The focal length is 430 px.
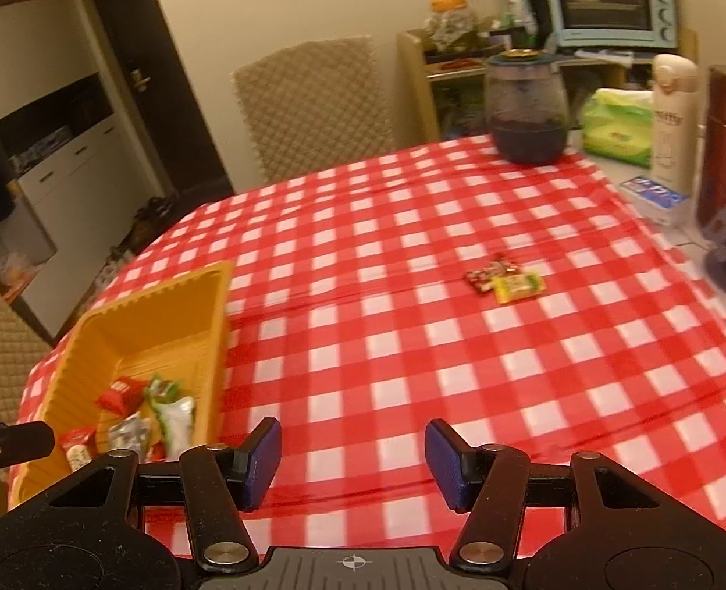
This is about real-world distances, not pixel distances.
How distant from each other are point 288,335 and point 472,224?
258mm

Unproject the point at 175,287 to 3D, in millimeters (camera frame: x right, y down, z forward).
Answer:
(-207, -10, 452)

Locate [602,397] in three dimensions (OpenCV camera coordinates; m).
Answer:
(0.184, 0.075, 0.291)

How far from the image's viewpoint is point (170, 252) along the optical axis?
0.667 meters

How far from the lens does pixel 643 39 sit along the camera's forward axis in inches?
37.90

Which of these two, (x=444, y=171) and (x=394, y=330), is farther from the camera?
(x=444, y=171)

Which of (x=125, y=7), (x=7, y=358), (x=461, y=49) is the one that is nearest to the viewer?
(x=7, y=358)

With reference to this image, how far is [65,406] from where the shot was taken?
0.364 metres

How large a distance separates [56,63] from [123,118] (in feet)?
2.501

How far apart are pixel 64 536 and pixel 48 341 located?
243.9cm

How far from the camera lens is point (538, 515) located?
0.229 metres

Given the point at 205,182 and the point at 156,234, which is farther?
the point at 205,182

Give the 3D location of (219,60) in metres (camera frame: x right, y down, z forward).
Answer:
(-0.500, -0.839, 1.318)

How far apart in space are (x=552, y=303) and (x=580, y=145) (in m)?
0.415

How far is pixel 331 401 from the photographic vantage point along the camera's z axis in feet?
1.177

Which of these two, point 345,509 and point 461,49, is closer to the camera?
point 345,509

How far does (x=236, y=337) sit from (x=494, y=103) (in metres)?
0.488

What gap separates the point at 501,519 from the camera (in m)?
0.064

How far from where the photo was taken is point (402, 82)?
4.517ft

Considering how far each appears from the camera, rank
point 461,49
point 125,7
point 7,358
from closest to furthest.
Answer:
point 7,358 < point 461,49 < point 125,7

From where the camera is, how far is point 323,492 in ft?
0.956

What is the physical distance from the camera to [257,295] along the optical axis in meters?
0.505

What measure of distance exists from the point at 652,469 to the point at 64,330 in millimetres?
2565
